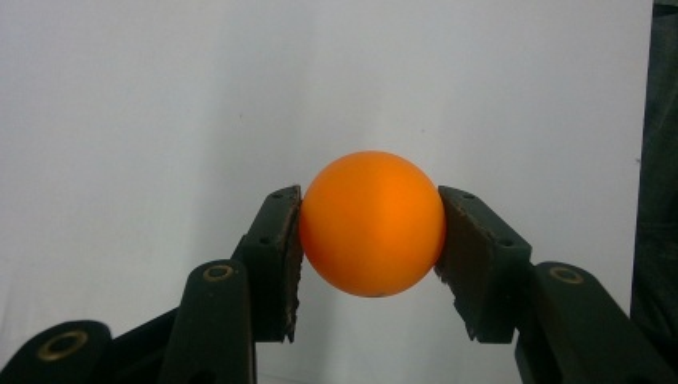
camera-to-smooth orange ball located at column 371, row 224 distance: 74 mm
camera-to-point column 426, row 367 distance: 222 mm
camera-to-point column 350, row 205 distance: 76 mm
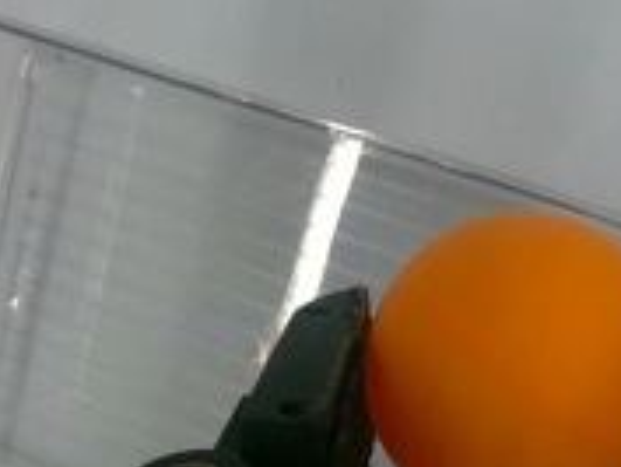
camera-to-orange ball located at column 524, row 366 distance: 72 mm
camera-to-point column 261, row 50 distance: 269 mm
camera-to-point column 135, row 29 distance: 287 mm
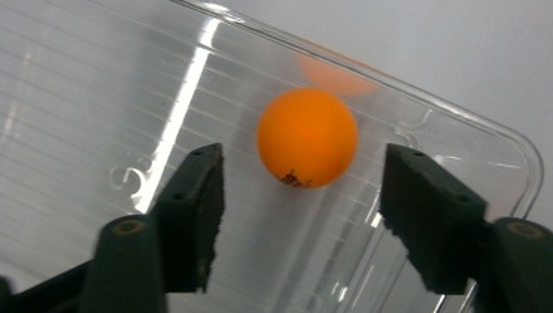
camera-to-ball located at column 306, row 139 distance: 117 mm
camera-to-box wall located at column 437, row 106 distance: 154 mm
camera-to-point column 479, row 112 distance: 153 mm
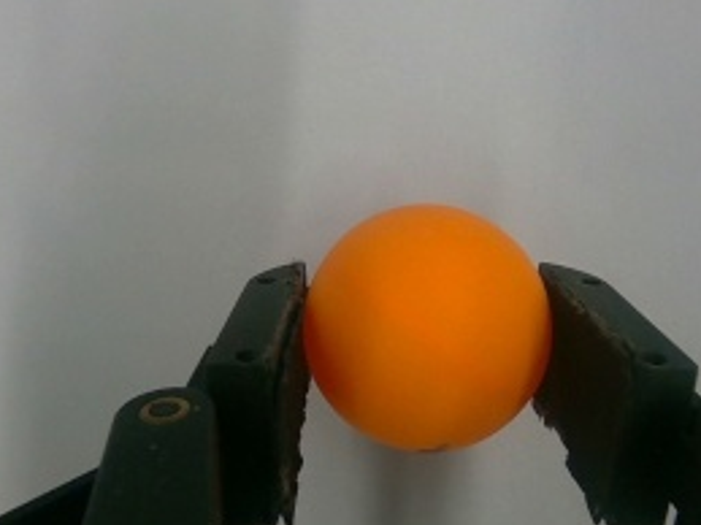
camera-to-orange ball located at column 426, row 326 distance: 74 mm
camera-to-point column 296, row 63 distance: 146 mm
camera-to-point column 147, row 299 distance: 148 mm
